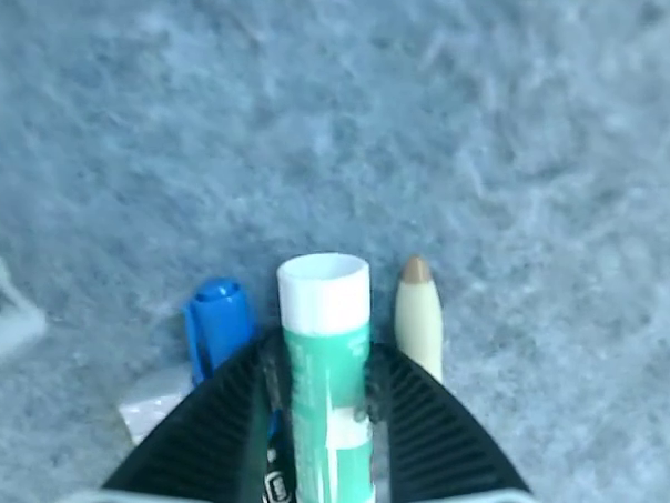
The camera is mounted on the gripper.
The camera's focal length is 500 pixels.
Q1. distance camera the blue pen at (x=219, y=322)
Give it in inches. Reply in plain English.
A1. The distance between the lens and the blue pen at (x=219, y=322) is 4.6 in.

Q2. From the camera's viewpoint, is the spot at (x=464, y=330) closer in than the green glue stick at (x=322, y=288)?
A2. no

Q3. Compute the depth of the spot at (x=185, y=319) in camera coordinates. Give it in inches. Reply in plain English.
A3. The depth of the spot at (x=185, y=319) is 4.7 in.

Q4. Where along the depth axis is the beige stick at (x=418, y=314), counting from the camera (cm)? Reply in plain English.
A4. From the viewpoint of this photo, the beige stick at (x=418, y=314) is 11.5 cm away.

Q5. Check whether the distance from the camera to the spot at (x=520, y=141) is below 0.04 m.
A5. no

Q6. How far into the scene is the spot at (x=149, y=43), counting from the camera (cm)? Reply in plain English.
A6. The camera is separated from the spot at (x=149, y=43) by 10.3 cm.

